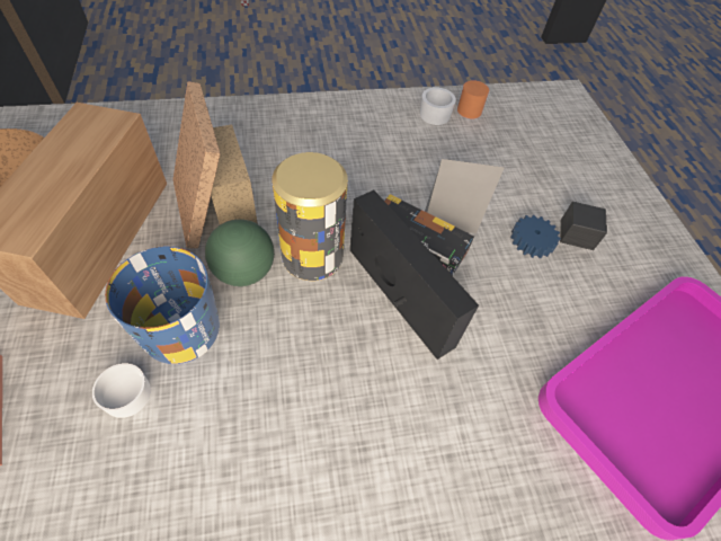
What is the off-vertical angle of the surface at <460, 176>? approximately 0°
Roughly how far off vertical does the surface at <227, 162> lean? approximately 90°
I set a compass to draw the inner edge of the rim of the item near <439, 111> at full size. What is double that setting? approximately 37 millimetres
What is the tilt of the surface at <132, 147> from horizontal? approximately 90°
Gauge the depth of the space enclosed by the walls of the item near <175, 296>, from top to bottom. approximately 75 millimetres
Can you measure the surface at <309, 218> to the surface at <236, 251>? approximately 80 millimetres
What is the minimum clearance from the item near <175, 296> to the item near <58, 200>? approximately 52 millimetres
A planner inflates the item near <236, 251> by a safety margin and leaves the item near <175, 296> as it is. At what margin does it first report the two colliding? approximately 14 millimetres
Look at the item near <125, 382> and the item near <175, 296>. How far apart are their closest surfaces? approximately 15 millimetres
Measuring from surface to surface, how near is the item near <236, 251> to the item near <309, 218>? approximately 7 millimetres
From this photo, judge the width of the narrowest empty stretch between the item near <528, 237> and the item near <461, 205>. approximately 40 millimetres
